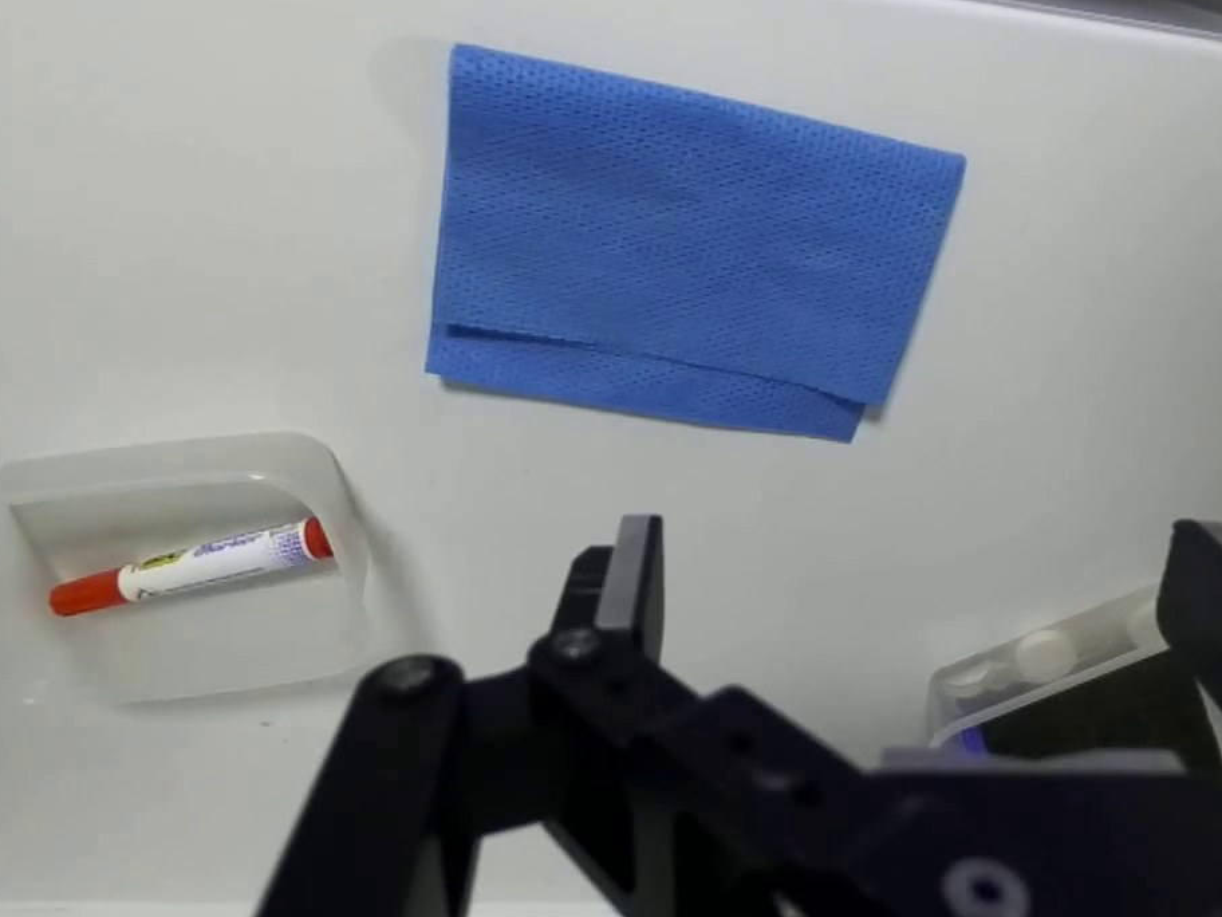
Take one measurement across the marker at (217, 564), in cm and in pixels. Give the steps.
Actual span ~ 12.5 cm
Endpoints: (50, 607), (326, 537)
Span in pixels = sqrt((326 - 50)**2 + (607 - 537)**2) = 285 px
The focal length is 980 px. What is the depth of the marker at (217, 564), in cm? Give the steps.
Depth = focal length * actual span / span in pixels = 980 * 12.5 / 285 = 43.0 cm
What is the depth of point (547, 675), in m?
0.111
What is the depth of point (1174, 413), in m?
0.445
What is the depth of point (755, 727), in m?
0.095
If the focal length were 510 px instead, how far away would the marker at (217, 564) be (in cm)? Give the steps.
Depth = focal length * actual span / span in pixels = 510 * 12.5 / 285 = 22.4 cm
